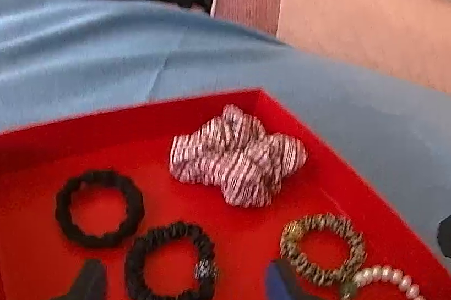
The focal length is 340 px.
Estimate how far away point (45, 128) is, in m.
0.21
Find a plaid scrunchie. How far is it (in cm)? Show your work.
Location: (237, 157)
Edges: (189, 134), (283, 184)
Size in the image = sqrt((283 - 189)^2 + (184 - 134)^2) = 106 px
Physical size ≈ 7.2 cm
Distance from the camera = focal length * physical size / size in the image = 340 * 7.2 / 106 = 23.1 cm
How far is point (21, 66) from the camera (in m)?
0.31
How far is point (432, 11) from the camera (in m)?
0.46
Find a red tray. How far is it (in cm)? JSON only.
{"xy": [14, 251], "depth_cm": 16.9}
